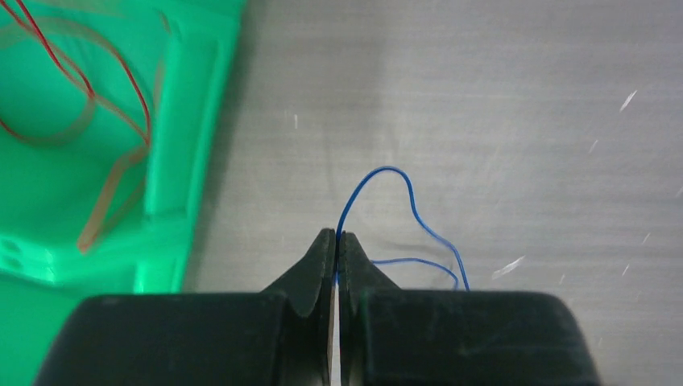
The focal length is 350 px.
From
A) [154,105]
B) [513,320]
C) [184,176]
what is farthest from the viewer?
[154,105]

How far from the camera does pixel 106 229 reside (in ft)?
0.541

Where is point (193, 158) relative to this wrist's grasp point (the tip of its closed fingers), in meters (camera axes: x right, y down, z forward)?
(-0.070, -0.036, 0.022)

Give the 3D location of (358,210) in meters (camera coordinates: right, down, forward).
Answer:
(0.011, 0.010, 0.223)

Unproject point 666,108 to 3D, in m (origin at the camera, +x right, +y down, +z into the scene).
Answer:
(0.180, -0.048, 0.191)

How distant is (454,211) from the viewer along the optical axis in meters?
0.222

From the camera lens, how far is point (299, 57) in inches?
7.18

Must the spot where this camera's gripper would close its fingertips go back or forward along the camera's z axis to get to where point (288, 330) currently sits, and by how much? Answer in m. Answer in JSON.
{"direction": "back", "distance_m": 0.106}

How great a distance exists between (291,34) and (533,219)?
0.608ft

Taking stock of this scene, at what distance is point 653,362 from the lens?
28.3 centimetres

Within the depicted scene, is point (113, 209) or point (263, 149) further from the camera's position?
point (263, 149)

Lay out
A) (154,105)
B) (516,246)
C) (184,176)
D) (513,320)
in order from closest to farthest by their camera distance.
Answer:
(513,320)
(184,176)
(154,105)
(516,246)

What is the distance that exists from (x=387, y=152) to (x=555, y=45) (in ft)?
0.336

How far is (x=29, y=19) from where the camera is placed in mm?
173

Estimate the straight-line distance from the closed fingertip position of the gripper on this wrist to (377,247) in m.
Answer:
0.092

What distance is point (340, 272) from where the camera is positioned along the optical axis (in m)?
0.098

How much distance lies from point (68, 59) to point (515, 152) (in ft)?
0.830

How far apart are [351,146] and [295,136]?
0.109ft

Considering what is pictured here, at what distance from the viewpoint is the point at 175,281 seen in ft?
0.689

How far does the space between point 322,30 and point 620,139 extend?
0.181 metres

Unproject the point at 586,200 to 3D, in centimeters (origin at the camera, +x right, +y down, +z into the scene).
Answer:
(15.5, 0.3, 21.8)

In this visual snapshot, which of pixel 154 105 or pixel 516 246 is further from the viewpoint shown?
pixel 516 246

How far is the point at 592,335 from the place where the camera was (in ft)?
0.886

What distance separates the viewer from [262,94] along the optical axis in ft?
0.628

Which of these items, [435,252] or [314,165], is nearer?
[314,165]

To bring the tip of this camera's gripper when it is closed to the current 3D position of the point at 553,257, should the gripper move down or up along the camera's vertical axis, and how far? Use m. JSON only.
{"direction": "down", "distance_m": 0.025}

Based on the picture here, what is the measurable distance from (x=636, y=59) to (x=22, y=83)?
1.075 feet
